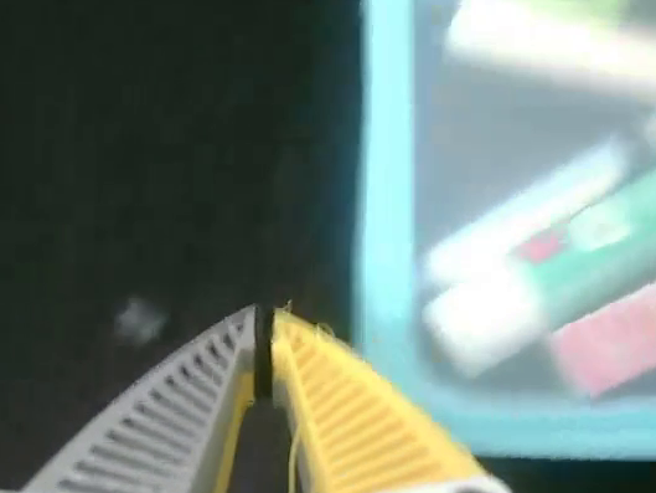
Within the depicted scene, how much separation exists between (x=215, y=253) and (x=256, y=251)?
0.046 ft

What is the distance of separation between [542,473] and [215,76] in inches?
6.09

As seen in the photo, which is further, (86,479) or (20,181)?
(20,181)

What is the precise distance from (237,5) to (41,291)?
0.388 ft

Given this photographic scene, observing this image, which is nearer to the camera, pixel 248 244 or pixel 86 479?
pixel 86 479

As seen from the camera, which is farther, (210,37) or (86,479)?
(210,37)

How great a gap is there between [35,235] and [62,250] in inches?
0.48

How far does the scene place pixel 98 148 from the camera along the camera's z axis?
19.4 centimetres

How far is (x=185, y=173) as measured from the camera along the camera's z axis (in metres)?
0.187

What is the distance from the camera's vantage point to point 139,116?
0.193 m

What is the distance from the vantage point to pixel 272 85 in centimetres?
19.0

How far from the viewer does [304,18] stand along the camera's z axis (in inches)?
7.59

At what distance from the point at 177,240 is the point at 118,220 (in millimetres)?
22

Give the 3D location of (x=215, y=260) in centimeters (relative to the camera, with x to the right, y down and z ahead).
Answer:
(-3.6, 0.4, 18.1)

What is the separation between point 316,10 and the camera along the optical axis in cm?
19.3

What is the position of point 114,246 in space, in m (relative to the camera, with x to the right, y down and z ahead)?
(-0.071, 0.000, 0.186)

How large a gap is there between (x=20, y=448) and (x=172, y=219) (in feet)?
0.291

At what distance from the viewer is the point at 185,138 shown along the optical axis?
0.189 m

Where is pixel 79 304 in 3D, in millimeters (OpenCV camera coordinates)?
(-82, 19, 186)

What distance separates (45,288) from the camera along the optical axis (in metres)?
0.188

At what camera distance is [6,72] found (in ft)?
0.676
